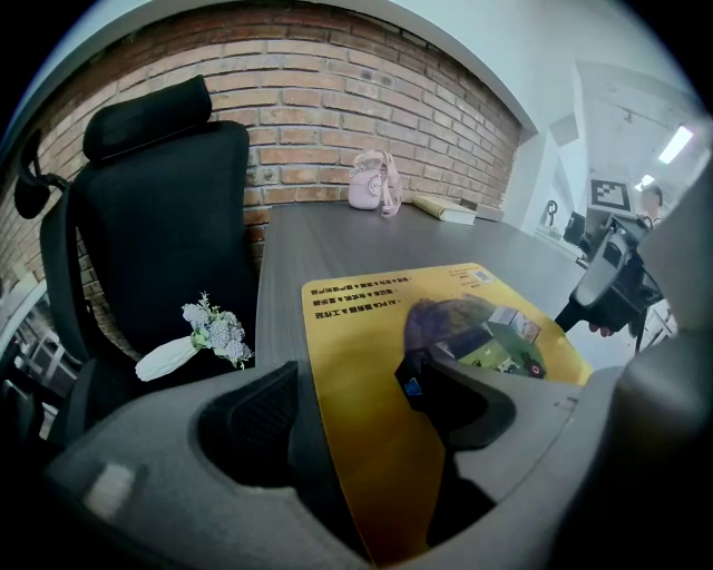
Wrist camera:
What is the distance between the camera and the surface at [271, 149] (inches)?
14.7in
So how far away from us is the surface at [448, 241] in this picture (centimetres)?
34.5cm
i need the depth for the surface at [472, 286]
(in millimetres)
203mm
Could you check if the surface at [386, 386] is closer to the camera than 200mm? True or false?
True
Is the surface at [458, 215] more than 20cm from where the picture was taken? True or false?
True
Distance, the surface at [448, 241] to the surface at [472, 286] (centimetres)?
17.6cm
